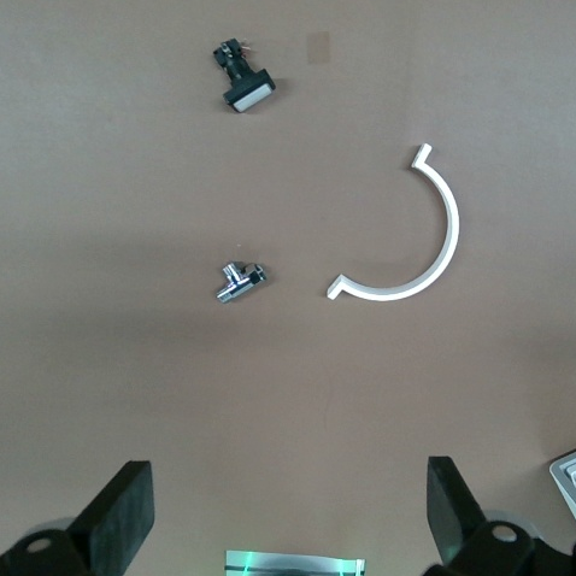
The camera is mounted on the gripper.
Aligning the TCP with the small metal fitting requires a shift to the left.
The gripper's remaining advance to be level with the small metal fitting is 0.363 m.
